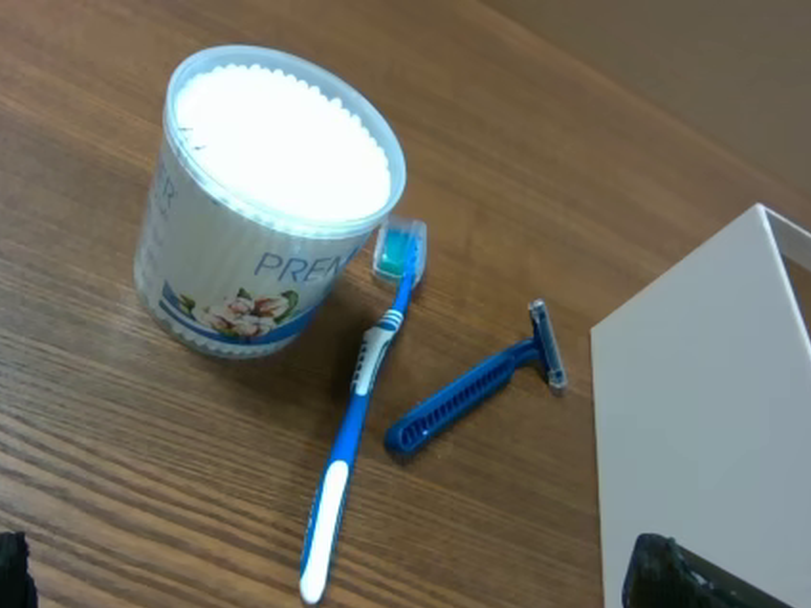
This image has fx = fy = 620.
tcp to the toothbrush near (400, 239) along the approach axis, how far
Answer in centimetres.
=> The toothbrush near (400, 239) is 22.7 cm ahead.
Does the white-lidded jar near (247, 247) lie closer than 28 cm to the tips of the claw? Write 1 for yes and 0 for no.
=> 1
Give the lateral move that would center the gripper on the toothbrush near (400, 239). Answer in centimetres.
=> Should be 3.3 cm to the right.
